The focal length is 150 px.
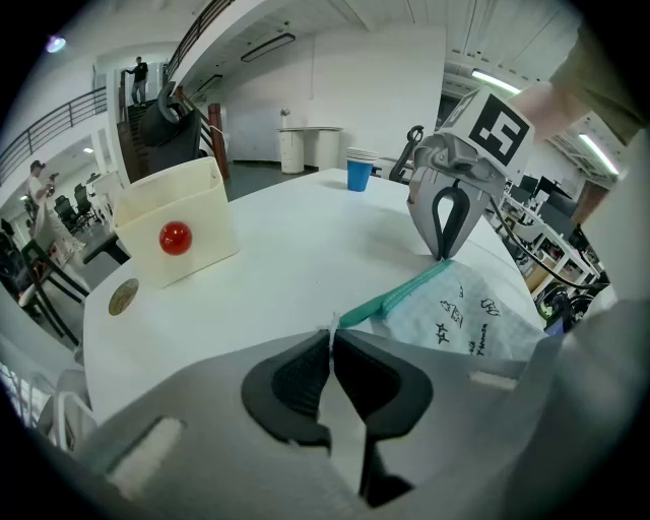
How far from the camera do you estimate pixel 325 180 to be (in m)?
0.44

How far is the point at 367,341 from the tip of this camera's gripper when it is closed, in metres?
0.03

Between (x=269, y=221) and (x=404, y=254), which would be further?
(x=269, y=221)

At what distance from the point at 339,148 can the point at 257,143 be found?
2.00 m

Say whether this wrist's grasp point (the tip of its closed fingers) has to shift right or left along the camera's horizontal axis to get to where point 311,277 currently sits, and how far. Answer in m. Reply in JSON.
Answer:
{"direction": "left", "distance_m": 0.023}

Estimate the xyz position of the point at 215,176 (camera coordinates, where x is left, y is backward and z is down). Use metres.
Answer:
(0.126, -0.140, -0.092)

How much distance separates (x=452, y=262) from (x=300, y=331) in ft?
0.59

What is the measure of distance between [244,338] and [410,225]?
11.20 inches

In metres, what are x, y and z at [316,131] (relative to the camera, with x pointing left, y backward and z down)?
(0.174, -2.140, -2.097)

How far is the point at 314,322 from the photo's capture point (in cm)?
11.5

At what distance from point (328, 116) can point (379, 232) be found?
277.8 centimetres

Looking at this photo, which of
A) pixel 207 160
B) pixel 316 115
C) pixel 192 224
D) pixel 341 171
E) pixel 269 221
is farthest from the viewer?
pixel 316 115

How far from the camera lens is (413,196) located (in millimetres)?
155

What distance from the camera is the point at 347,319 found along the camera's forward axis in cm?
11.9

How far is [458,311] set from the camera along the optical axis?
0.361 ft

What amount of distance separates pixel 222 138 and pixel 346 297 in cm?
305.3

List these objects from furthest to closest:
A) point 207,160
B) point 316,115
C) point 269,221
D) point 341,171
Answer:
point 316,115, point 341,171, point 269,221, point 207,160

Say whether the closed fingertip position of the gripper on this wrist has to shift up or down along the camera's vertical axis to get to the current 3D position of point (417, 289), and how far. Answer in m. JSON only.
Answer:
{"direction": "up", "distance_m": 0.024}

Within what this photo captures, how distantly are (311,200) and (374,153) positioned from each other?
0.620 feet

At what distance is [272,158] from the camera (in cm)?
288.4

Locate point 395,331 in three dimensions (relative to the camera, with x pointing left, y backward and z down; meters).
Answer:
(-0.048, -0.096, 0.053)

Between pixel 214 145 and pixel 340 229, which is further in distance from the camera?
pixel 214 145

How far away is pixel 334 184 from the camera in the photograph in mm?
411

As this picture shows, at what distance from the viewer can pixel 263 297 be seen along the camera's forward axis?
0.13 m

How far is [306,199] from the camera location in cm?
31.0

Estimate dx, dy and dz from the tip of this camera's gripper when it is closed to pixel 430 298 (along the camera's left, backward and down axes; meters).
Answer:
(-0.081, -0.006, -0.018)
